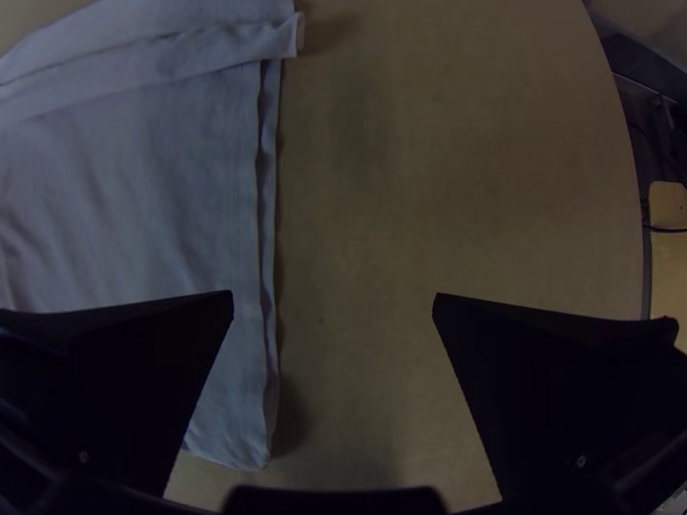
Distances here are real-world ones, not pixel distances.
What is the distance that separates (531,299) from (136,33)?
0.362 meters

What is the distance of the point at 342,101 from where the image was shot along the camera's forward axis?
7.50 inches

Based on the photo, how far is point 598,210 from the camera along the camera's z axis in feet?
0.665

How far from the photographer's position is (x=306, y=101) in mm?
189

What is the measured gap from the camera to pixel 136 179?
0.183 meters

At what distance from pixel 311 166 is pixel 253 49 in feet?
0.293

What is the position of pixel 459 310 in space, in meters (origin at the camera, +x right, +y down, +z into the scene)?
(0.034, 0.016, 0.093)

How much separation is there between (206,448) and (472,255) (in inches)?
8.61

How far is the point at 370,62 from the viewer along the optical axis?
191 millimetres

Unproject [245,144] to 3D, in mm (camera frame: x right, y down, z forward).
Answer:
(-60, -68, 186)

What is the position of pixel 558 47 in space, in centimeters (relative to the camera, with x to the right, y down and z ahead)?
(19.5, -17.8, 19.8)

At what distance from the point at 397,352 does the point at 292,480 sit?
12.3cm

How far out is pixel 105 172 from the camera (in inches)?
7.14

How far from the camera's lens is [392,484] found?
0.654ft

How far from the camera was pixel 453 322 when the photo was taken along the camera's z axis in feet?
0.319

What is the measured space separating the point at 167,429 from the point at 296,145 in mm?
168

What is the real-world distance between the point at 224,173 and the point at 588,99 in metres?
0.299

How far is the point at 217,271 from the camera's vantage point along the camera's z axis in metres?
0.188
